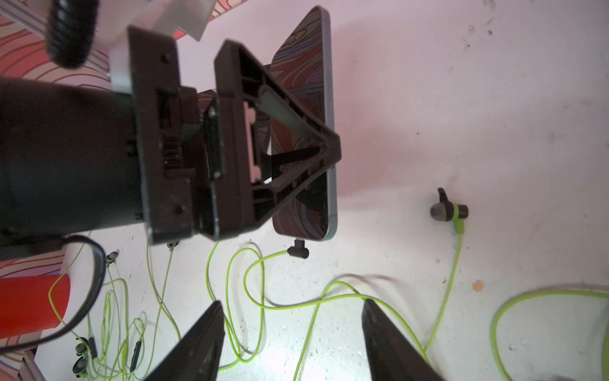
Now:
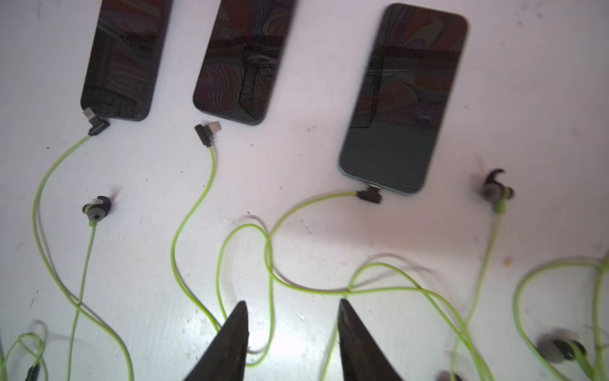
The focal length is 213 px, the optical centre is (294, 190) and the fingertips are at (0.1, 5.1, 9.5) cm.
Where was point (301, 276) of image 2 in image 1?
[283, 292]
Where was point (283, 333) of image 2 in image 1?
[271, 339]
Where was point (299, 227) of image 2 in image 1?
[283, 250]
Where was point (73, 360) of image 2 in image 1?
[155, 340]
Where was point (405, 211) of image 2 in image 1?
[364, 234]
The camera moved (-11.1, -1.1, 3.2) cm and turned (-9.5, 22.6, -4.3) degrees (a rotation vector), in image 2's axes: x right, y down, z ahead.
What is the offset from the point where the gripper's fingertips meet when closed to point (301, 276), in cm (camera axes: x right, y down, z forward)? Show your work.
Match in image 1: (283, 292)
Lens distortion: small
With the camera's turn undone = (283, 292) rotated by (9.5, -22.6, 4.3) degrees = (189, 255)
Parallax in x = 189 − 301 = -112 px
Pixels from centre = 189 − 294 = -105 px
Depth = (focal length × move right − pixels from centre × move ahead) ÷ parallax = (213 × (-11.1) − (-105) × 3.2) ÷ (-112) = (-2364.3 − (-336)) ÷ (-112) = -2028.3 ÷ (-112) = 18.1 cm
Right of the camera ≈ 0.6 cm
Down from the camera ≈ 6.8 cm
Offset = (right, down, depth) − fingertips = (0.6, 6.8, 18.1) − (0.1, 5.1, 9.5) = (0.5, 1.7, 8.6) cm
Would the fingertips close on that exact spot? no
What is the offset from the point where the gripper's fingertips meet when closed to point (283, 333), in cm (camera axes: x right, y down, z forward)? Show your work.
Match in image 1: (271, 339)
Lens distortion: small
With the camera's turn undone = (271, 339) rotated by (9.5, -22.6, 4.3) degrees = (174, 302)
Parallax in x = 174 − 283 = -109 px
Pixels from centre = 174 − 294 = -120 px
Depth = (focal length × move right − pixels from centre × move ahead) ÷ parallax = (213 × (-11.1) − (-120) × 3.2) ÷ (-109) = (-2364.3 − (-384)) ÷ (-109) = -1980.3 ÷ (-109) = 18.2 cm
Right of the camera ≈ -0.9 cm
Down from the camera ≈ 11.4 cm
Offset = (right, down, depth) − fingertips = (-0.9, 11.4, 18.2) − (0.1, 5.1, 9.5) = (-1.0, 6.3, 8.7) cm
Would the fingertips close on that exact spot? no
